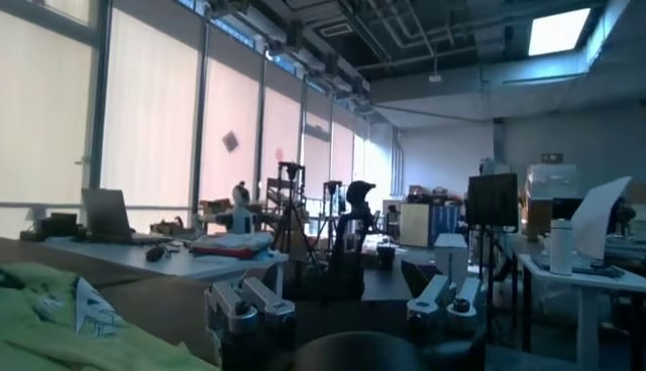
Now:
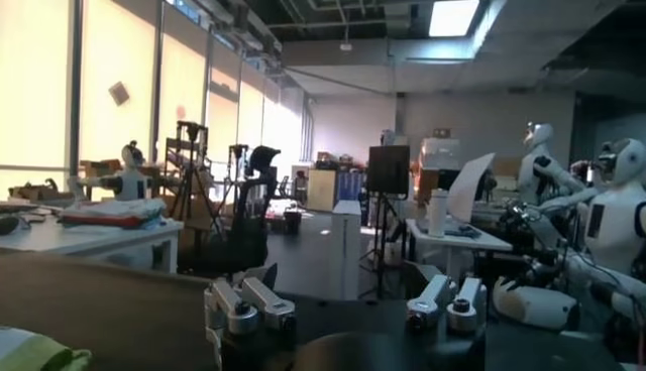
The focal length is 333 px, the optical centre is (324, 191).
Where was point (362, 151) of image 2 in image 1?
[458, 183]
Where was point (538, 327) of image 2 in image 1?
out of view
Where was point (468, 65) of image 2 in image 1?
[580, 80]
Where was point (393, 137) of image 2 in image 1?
[493, 166]
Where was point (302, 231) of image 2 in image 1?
[396, 267]
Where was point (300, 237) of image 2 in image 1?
[394, 273]
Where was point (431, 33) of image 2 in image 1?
[531, 52]
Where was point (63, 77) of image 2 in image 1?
[189, 131]
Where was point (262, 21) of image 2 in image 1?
[351, 65]
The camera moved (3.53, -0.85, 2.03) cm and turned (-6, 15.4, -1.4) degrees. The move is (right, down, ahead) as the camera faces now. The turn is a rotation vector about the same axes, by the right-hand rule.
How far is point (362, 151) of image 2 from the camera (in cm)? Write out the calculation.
Match in image 1: (458, 183)
Lens distortion: small
Without the rotation = (458, 183) rotated by (6, -15.4, 1.4) degrees = (363, 151)
Shift in x = 363 − 362 = 1 px, too small to triangulate
Depth ≈ 783.6 cm
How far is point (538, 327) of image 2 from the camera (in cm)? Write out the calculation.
Match in image 1: out of view, so can't triangulate
Depth ≈ 233.8 cm
